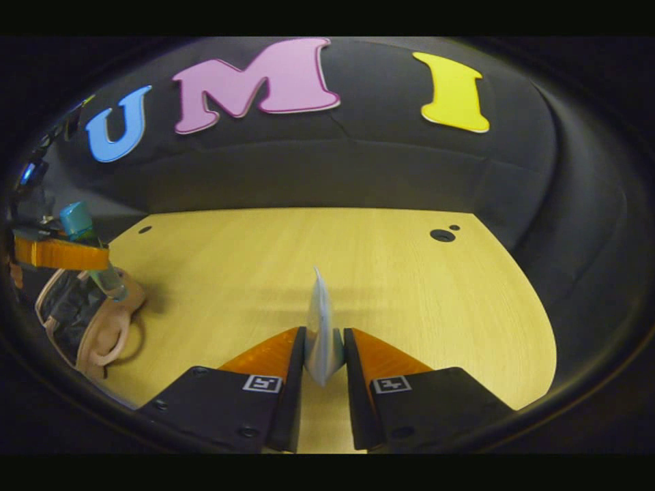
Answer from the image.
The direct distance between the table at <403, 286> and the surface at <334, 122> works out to 38 centimetres.
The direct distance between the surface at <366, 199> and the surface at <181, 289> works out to 47 centimetres.
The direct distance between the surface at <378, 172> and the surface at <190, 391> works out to 50 centimetres.
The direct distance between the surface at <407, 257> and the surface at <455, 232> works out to 18 centimetres.
